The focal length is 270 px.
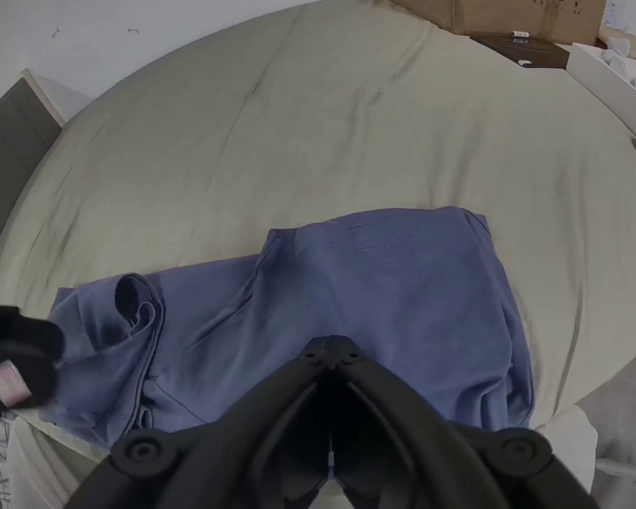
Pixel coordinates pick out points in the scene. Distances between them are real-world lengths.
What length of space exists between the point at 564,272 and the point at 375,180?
18.4 centimetres

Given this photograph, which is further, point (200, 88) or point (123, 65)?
point (123, 65)

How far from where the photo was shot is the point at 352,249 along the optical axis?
17.2cm

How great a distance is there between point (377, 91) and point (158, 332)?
359 mm

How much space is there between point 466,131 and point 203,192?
29.5 centimetres

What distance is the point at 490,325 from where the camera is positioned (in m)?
0.13

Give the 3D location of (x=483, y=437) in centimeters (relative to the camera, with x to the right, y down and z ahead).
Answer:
(4.1, 4.8, 5.1)

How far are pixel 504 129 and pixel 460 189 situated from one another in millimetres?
119

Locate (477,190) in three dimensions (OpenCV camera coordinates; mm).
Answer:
(140, -54, 207)

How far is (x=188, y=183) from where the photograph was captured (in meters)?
0.29

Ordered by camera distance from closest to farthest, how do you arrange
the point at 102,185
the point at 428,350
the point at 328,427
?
the point at 328,427, the point at 428,350, the point at 102,185

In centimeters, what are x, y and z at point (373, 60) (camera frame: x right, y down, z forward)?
(8.7, -30.9, 35.3)

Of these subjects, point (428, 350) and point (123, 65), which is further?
point (123, 65)

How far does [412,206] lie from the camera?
0.701 ft

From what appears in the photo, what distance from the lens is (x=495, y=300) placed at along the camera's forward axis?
0.14 m

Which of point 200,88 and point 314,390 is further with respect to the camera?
point 200,88

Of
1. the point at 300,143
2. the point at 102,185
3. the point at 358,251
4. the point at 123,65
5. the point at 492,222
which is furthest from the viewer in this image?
the point at 123,65

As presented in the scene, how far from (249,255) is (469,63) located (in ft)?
1.42

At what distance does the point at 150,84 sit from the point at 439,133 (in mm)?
764

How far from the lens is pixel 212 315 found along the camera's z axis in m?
0.19

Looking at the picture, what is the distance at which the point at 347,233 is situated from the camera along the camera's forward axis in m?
0.18

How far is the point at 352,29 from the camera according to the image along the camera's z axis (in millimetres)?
450

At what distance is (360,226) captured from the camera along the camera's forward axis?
182 millimetres
